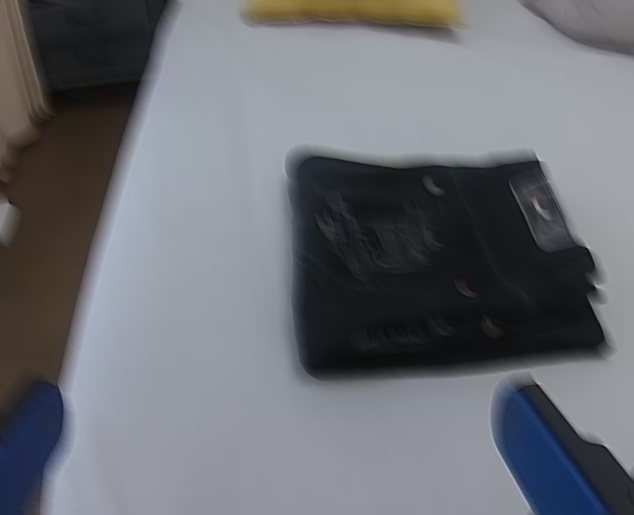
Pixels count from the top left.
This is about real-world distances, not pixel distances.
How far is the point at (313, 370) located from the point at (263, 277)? 0.105 meters.
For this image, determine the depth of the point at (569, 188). 0.539 meters.
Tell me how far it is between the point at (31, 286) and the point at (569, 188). 1.147 meters.
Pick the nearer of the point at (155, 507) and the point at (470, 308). The point at (155, 507).
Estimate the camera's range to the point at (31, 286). 1.134 meters.
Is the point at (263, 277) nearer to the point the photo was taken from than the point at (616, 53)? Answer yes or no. Yes.
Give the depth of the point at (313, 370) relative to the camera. 0.354 meters.
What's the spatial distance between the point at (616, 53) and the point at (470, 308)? 0.902 meters.
